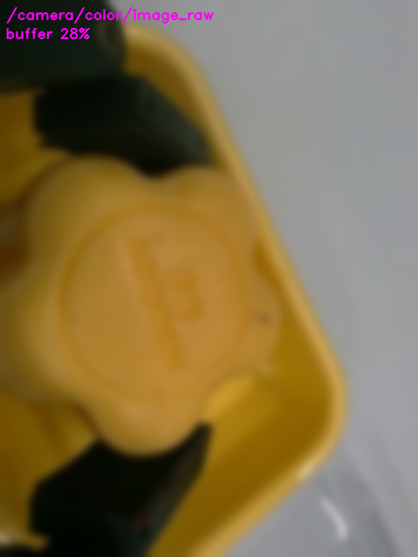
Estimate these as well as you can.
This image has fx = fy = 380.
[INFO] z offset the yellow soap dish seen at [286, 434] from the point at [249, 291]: 4.3cm
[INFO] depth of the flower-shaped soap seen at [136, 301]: 6.2cm
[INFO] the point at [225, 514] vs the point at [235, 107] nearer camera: the point at [225, 514]
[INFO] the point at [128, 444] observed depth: 6.9cm
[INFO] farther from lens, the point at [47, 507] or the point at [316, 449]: the point at [316, 449]
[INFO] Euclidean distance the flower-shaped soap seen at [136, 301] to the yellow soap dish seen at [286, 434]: 7.6cm
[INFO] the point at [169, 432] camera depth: 6.9cm
